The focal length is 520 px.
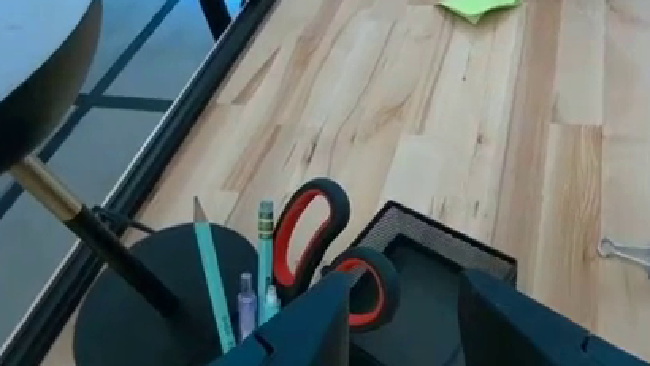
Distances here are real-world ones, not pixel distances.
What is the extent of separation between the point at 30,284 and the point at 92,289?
1.401 metres

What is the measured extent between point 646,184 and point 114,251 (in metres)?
0.389

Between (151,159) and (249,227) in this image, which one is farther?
(151,159)

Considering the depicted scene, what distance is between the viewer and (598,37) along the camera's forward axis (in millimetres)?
510

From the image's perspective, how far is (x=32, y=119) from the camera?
198 mm

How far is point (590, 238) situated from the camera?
0.368 m

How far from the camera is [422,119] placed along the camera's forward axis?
0.489m

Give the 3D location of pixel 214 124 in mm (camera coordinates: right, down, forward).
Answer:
(-115, -62, 555)

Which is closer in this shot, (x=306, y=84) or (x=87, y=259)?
(x=87, y=259)

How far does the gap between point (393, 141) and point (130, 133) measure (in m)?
1.696

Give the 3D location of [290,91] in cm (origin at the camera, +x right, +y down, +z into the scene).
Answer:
(-3.6, -9.9, 56.4)

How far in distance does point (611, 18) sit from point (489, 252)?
13.35 inches

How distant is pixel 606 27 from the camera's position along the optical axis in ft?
1.695

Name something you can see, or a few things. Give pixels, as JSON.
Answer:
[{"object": "red-handled scissors", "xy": [322, 235]}]

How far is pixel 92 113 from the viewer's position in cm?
212.1

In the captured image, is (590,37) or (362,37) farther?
(362,37)

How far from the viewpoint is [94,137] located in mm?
2012

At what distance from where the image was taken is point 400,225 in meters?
0.392
